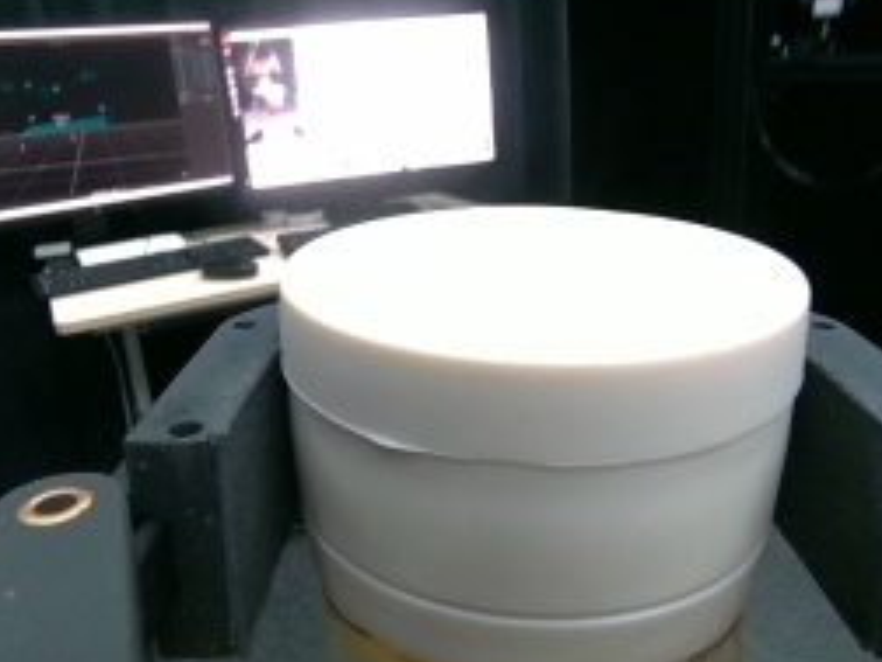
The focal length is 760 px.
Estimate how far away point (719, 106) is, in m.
1.319
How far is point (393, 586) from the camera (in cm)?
7.3
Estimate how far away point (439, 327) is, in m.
0.067
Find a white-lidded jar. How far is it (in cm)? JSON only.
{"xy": [544, 355], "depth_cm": 6.2}
